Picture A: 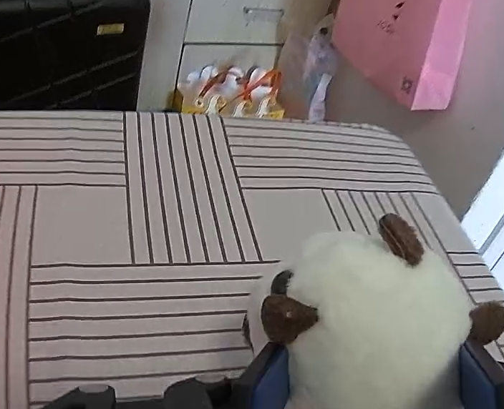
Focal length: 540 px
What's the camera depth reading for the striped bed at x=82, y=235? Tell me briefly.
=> Maybe 27.1 centimetres.
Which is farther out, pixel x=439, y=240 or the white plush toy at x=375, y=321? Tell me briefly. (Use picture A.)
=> pixel x=439, y=240
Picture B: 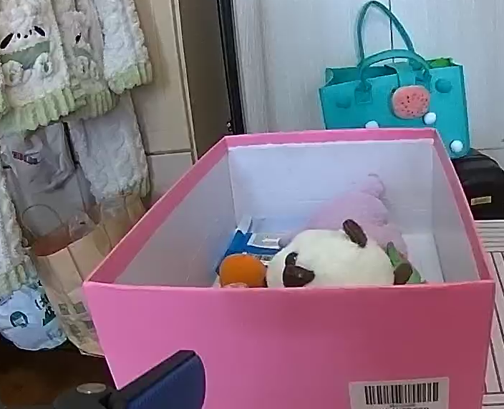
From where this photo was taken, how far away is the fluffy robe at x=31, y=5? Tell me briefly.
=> About 90.1 centimetres.
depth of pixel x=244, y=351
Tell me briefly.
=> Roughly 24.3 centimetres.
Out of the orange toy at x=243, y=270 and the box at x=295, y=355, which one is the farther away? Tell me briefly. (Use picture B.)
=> The orange toy is further away.
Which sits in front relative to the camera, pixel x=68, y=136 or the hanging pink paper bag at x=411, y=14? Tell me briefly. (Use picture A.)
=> Pixel x=68, y=136 is nearer.
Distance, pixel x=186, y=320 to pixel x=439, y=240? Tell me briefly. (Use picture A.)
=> roughly 17.8 centimetres
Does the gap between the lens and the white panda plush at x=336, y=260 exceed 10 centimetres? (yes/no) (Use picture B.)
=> Yes
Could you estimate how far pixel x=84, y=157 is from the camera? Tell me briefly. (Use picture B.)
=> It's roughly 127.4 centimetres from the lens.
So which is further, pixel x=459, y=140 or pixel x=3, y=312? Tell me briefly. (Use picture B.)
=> Pixel x=3, y=312 is farther.
